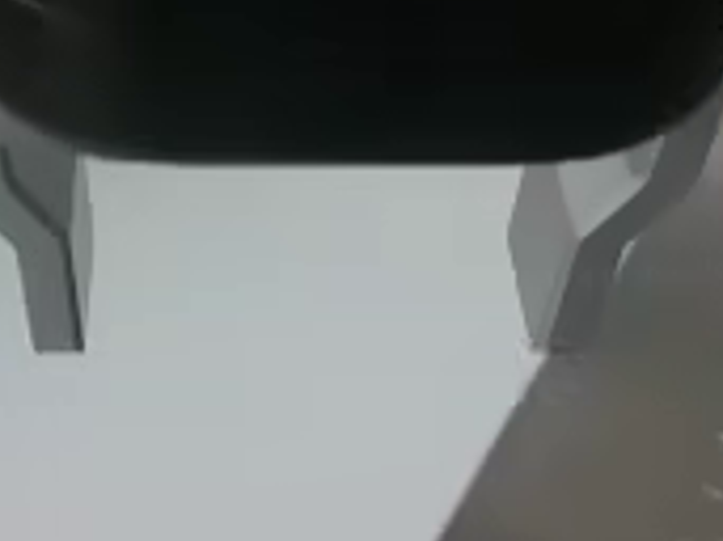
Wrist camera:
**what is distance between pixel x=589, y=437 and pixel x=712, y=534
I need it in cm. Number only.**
4

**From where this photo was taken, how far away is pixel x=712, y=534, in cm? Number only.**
31

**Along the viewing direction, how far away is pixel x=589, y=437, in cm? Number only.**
33

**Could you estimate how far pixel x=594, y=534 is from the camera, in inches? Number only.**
12

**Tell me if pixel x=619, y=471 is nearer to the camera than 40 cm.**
Yes

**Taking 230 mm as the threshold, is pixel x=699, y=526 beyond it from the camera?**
Yes

